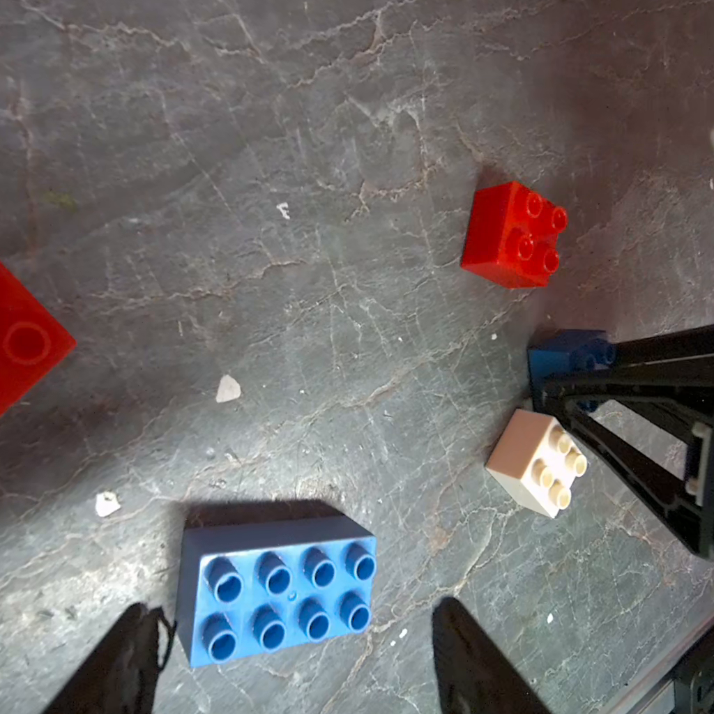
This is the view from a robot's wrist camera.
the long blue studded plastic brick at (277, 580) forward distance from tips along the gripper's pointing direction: 39 mm
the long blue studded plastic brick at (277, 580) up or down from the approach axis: down
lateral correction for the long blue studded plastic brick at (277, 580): left 5 mm
